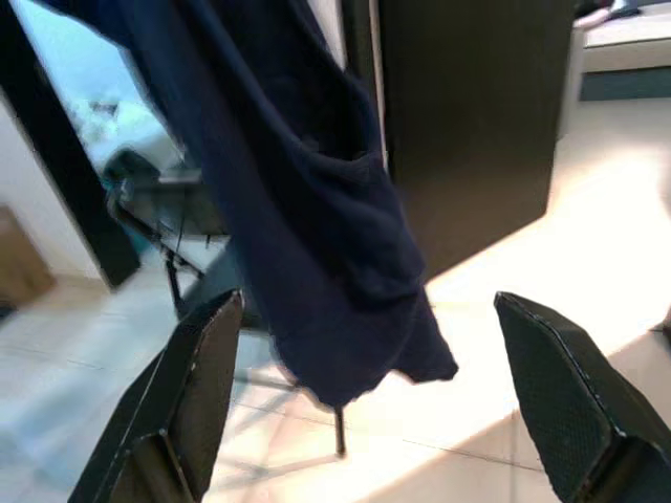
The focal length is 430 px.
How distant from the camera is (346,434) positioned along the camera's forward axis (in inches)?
37.90

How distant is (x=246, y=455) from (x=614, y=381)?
102.6 cm

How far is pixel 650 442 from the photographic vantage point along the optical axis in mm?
63

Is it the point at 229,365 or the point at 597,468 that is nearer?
the point at 597,468

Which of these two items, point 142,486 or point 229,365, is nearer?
point 142,486

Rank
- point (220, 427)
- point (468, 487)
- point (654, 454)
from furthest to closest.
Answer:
1. point (468, 487)
2. point (220, 427)
3. point (654, 454)

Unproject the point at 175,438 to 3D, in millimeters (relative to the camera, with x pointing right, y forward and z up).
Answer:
(-26, 70, -33)

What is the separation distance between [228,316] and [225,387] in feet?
0.052

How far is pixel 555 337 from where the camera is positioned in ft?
0.286

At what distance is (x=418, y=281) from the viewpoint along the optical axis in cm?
27.2

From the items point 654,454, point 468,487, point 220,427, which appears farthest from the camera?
point 468,487

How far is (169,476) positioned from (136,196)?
84.1 centimetres

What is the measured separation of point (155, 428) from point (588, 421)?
7.2 cm

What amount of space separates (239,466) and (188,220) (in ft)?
1.836

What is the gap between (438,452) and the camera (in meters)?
0.893

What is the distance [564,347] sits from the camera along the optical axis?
8.3 cm

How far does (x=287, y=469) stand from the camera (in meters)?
0.914

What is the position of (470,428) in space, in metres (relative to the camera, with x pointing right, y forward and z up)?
(0.301, 0.916, -0.406)

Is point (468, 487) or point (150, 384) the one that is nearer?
point (150, 384)

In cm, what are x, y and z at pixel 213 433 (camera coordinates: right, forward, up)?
(-2.4, 8.6, -3.9)

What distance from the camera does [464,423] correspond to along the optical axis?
3.031 ft

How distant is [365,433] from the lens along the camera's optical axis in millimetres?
954

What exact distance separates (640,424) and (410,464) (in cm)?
93.7
